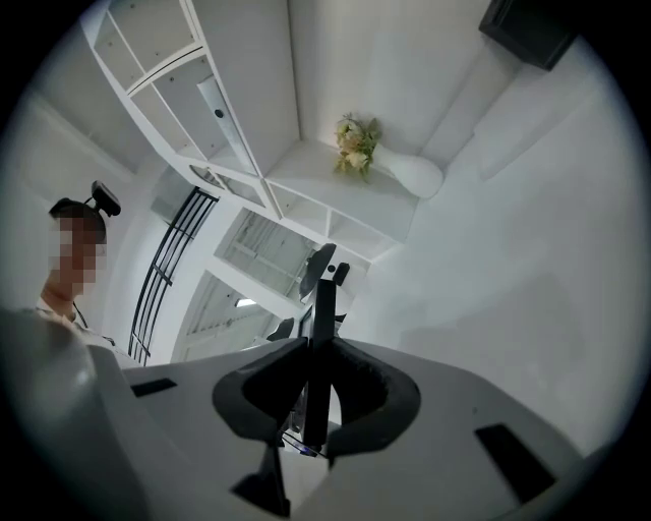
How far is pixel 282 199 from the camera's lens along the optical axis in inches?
24.91

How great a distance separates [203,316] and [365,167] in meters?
3.259

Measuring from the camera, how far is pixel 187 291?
1.693 metres

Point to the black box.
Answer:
(528, 31)

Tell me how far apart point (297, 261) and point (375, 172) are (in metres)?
4.327

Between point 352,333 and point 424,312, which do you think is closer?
point 424,312

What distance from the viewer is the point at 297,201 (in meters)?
0.744

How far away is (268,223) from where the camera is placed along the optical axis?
9.948ft

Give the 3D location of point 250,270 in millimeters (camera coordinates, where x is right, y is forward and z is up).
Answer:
(-1593, 3210, -159)

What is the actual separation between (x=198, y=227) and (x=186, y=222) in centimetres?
29.3

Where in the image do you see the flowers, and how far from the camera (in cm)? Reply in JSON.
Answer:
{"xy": [356, 141], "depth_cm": 32.5}

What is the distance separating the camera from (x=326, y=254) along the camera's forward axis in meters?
1.093

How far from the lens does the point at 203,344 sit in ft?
7.997

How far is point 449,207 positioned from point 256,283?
5.991 ft

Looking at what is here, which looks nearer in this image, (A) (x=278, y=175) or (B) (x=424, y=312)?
(B) (x=424, y=312)

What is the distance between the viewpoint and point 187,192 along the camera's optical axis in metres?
2.061

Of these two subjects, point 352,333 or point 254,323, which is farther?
point 254,323

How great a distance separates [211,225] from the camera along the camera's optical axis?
1885 mm

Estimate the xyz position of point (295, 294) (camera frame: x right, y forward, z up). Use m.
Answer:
(-0.828, 4.546, -0.956)
